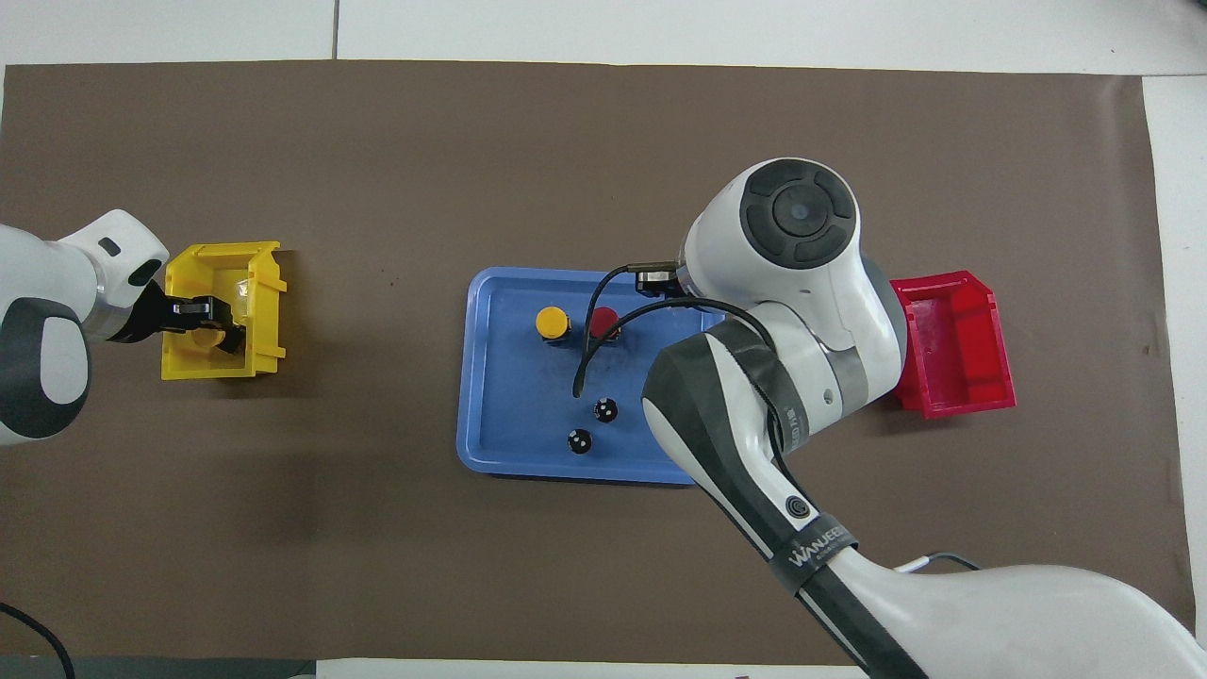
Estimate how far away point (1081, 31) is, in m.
0.91
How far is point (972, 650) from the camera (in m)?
0.32
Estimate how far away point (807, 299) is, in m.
0.40
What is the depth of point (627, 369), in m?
0.85
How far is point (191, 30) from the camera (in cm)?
91.5
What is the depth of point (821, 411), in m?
0.42
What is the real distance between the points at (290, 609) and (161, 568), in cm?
17.2
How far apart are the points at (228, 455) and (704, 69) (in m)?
0.82
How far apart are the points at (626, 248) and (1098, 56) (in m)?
0.72
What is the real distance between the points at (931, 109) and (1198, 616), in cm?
73.2
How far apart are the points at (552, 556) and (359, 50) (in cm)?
74.2
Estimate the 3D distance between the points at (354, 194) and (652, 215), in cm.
40.7
